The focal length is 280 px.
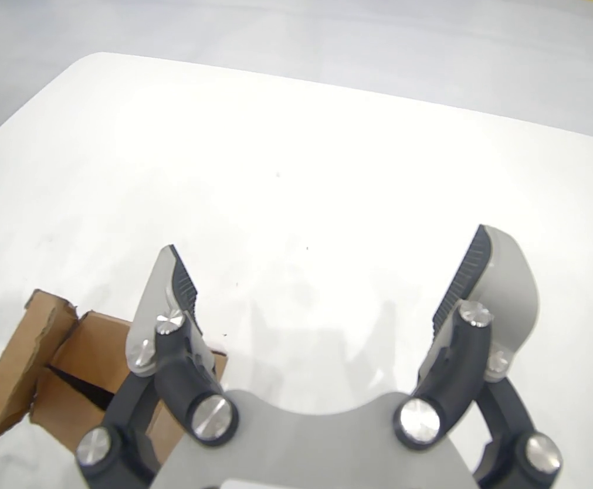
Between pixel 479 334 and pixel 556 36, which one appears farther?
pixel 556 36

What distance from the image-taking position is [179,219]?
0.319 meters

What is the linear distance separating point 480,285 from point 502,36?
2.310 meters

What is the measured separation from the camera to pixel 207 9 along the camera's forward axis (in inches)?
79.39

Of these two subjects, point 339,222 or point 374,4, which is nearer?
point 339,222

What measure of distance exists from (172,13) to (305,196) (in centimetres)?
266.2

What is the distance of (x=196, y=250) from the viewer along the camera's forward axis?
0.981 ft

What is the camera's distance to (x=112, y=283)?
292 mm

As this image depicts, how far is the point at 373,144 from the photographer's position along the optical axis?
0.339 metres

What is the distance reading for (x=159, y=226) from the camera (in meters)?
0.317

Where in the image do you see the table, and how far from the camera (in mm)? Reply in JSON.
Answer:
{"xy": [339, 156], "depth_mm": 336}

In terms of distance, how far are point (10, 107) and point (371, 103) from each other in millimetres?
2468

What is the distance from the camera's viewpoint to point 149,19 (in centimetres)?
203.4

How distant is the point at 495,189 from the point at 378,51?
67.19 inches

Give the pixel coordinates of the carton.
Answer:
[75, 367]

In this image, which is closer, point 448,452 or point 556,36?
point 448,452

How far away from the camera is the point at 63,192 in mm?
357

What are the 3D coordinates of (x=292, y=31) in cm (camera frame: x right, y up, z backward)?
(-1.9, 143.2, -175.8)

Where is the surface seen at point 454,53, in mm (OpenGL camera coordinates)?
(935, 1127, -1503)
